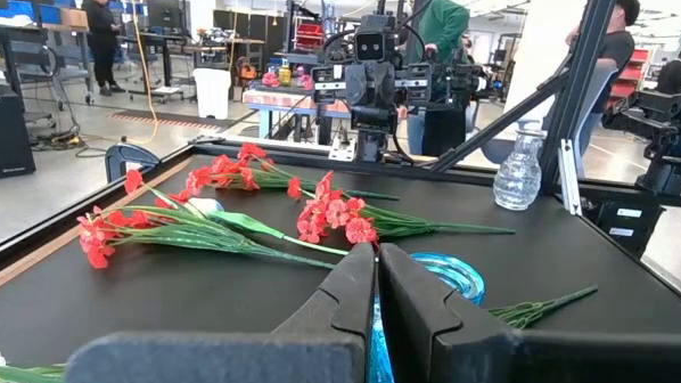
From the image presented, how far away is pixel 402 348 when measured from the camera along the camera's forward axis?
0.078 metres

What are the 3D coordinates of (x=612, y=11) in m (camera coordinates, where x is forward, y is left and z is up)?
(0.617, -0.460, 0.303)

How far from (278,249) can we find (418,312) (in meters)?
0.407

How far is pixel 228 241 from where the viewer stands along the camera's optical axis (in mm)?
443

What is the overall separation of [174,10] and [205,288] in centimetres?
520.5

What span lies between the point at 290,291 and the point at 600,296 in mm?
351

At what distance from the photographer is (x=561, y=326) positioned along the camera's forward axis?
0.361 m

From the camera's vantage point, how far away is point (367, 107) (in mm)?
699

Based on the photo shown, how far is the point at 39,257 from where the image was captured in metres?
0.402

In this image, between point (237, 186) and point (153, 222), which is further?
point (237, 186)

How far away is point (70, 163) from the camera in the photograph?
3.292 m

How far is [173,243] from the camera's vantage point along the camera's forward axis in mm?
436

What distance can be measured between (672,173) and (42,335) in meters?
1.010

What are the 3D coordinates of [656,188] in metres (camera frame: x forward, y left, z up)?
(0.738, -0.647, 0.006)

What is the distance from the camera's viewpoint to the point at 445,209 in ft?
2.028

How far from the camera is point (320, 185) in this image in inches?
20.39

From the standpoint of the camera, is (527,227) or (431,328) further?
(527,227)

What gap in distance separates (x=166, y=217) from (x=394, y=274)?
409 millimetres

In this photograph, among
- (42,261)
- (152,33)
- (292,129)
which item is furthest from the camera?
(152,33)

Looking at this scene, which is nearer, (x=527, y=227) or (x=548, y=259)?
(x=548, y=259)

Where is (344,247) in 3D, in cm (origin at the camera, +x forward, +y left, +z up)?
(47.6, -0.5, -7.3)

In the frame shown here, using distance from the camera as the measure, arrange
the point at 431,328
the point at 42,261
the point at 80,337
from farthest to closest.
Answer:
the point at 42,261, the point at 80,337, the point at 431,328

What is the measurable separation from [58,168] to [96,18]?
214.5 cm
